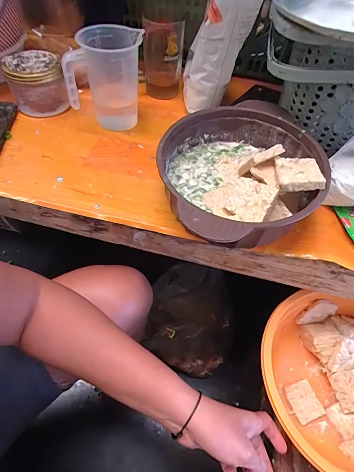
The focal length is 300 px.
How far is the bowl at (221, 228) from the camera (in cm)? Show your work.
Opposite edges: (157, 170), (331, 170)
Real span ≈ 22.8 cm
Apparent span = 331 - 157 = 174 px
Distance from the camera = focal length × real span / apparent span = 300 × 22.8 / 174 = 39.3 cm
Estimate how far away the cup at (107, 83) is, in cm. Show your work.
Opposite edges: (106, 24), (107, 129)
Real span ≈ 17.1 cm
Apparent span = √((107 - 106)² + (129 - 24)²) = 105 px
Distance from the camera = focal length × real span / apparent span = 300 × 17.1 / 105 = 48.9 cm
